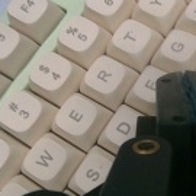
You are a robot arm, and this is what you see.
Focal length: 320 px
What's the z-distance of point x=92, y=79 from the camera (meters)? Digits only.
0.124
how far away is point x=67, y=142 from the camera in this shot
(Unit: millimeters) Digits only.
120
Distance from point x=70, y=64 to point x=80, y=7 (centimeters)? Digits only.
3.2
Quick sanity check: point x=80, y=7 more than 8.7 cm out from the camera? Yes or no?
yes
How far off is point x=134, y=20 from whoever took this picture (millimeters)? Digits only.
129
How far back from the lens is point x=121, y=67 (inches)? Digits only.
4.8
